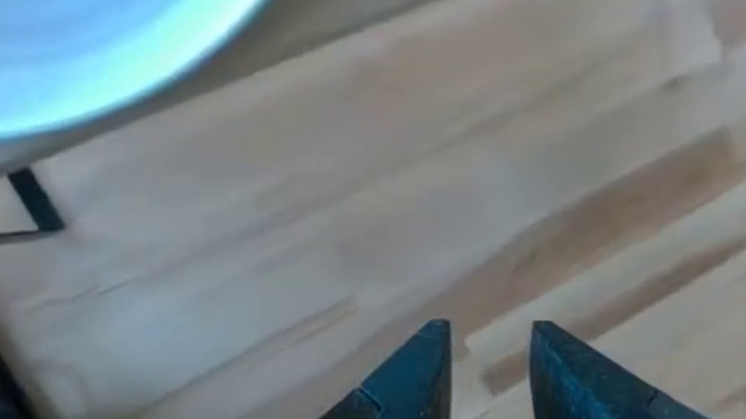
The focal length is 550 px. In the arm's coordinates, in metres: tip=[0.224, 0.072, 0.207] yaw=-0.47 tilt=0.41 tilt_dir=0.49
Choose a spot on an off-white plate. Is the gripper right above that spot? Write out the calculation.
Off-white plate: pixel (56, 11)
Where the gripper would land: (375, 279)
Offset right in the picture: about -0.105 m
Offset up in the picture: about 0.086 m
Picture right, in the arm's axes = (cos(yaw), sin(yaw)) = (cos(-0.47), sin(-0.47)) = (0.892, -0.453)
Picture up, in the arm's axes = (-sin(yaw), cos(yaw)) = (0.453, 0.892)
Move = offset right * picture right + offset up * picture up = -0.105 * (0.892, -0.453) + 0.086 * (0.453, 0.892) = (-0.055, 0.124) m
New position = tip + move = (0.224, 0.072) + (-0.055, 0.124) = (0.169, 0.196) m
Distance to move = sqrt((-0.055)^2 + 0.124^2) = 0.136 m
Lined up (within 0.02 m)? 0.136 >= 0.02, so no
